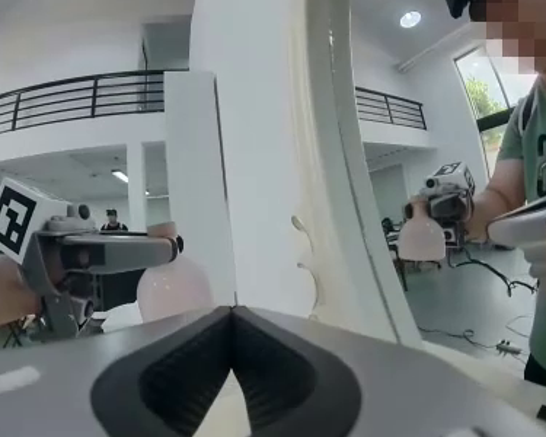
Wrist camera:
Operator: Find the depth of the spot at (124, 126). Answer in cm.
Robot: Close to 245.1 centimeters.
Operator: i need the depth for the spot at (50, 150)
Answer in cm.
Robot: About 208.2 centimeters from the camera.
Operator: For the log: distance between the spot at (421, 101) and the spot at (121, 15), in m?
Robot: They're about 6.486 meters apart.
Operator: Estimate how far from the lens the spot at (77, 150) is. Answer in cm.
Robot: It's 226.4 centimeters away.
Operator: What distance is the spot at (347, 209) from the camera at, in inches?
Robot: Maybe 8.3 inches.
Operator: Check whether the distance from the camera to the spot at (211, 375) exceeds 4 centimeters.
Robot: yep
